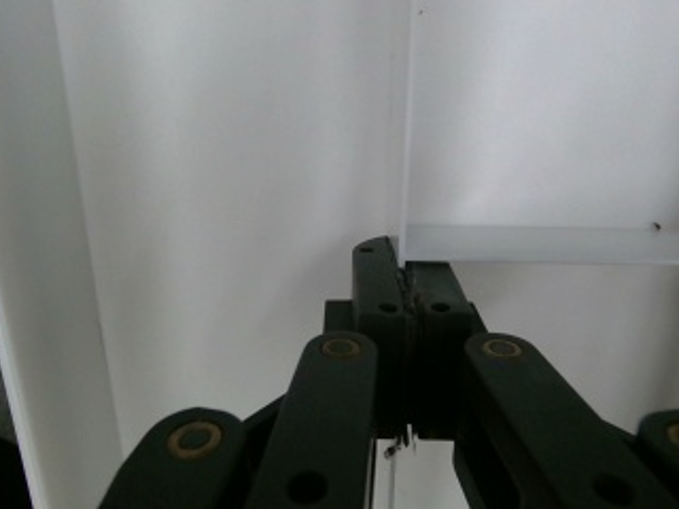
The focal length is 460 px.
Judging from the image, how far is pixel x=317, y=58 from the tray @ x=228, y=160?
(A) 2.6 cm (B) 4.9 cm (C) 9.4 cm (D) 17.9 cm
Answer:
(B)
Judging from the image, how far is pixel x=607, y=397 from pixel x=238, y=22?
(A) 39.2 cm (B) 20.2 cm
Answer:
(B)
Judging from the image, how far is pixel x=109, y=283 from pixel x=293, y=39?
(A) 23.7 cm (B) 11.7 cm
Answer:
(B)
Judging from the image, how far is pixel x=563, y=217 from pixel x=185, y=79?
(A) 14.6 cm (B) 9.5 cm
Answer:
(A)
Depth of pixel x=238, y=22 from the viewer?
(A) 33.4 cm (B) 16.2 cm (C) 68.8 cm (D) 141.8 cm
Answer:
(B)
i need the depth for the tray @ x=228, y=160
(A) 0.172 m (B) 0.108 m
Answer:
(A)
